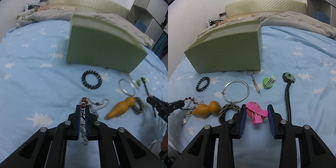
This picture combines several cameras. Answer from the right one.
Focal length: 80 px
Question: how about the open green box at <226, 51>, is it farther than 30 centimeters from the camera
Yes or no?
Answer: no

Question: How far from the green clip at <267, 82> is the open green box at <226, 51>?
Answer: 12.5 centimeters

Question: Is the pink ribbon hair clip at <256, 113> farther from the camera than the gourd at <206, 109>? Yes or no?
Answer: no

